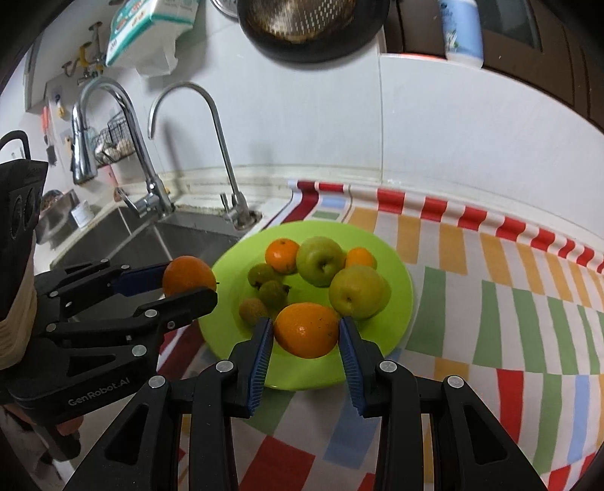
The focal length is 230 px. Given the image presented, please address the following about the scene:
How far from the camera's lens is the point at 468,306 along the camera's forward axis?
0.663ft

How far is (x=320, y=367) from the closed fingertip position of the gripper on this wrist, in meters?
0.062

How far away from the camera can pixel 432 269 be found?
0.249 metres

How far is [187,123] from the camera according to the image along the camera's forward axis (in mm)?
415

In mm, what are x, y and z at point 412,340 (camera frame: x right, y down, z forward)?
(98, 73, 188)

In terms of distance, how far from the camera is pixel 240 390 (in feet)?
0.211

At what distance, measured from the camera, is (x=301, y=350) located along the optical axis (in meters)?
0.106

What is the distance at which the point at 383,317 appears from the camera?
7.74 inches

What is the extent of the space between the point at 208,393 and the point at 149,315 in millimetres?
64

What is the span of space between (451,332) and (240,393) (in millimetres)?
204

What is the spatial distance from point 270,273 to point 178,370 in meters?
0.140

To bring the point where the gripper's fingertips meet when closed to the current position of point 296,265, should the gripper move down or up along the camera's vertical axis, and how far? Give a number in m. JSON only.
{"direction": "up", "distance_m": 0.030}

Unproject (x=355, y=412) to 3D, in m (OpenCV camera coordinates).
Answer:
(0.038, 0.117, 0.148)

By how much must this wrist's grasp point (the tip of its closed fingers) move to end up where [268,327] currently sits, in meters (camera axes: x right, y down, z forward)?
(-0.018, -0.005, -0.025)

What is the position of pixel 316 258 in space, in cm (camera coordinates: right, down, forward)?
(1.1, -0.1, 22.2)

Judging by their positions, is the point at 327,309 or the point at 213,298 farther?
the point at 213,298

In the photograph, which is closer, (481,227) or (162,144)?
(481,227)

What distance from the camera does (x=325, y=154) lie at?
35.5cm

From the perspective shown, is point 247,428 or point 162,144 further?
point 162,144

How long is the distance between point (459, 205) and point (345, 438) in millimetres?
324

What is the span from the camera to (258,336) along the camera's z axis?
0.095 metres

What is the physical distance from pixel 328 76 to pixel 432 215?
264 mm

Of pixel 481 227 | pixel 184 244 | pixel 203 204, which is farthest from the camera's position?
pixel 203 204

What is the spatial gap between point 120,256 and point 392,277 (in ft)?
1.773

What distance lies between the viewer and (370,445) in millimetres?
126

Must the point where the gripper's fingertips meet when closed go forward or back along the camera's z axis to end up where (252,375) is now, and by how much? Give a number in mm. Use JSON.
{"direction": "back", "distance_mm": 58}

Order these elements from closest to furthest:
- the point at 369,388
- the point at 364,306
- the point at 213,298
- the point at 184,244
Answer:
the point at 369,388
the point at 213,298
the point at 364,306
the point at 184,244
